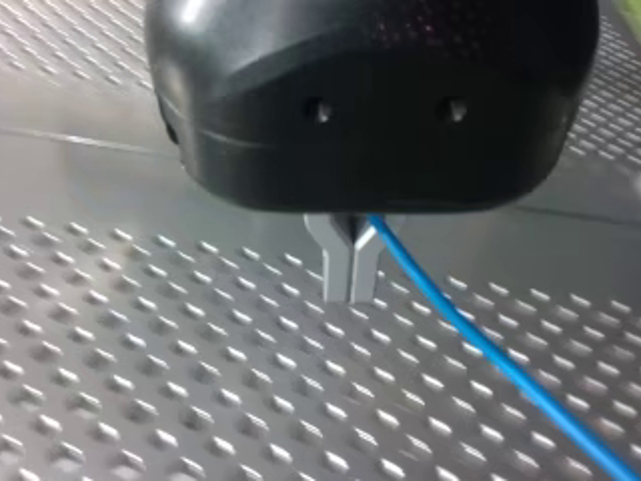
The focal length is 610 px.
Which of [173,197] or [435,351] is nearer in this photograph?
[435,351]

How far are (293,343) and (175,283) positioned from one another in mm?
60

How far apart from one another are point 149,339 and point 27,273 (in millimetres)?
64

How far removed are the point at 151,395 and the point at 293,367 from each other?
2.20 inches

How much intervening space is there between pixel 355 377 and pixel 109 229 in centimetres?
13.6

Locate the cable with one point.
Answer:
(493, 361)

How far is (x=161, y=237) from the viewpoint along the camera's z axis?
11.30 inches

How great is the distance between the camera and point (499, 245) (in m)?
0.32

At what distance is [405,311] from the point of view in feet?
0.90

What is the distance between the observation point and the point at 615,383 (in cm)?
26.2

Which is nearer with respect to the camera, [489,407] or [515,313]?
[489,407]

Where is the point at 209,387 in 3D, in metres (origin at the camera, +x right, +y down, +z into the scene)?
(-0.042, 0.056, 0.230)

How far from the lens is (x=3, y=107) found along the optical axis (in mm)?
345

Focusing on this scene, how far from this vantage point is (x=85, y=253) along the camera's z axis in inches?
10.69

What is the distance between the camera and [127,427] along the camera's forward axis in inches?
8.36

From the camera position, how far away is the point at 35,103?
13.93 inches

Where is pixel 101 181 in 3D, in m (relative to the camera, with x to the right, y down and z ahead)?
(-0.112, -0.030, 0.310)

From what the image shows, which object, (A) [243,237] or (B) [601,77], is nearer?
(A) [243,237]
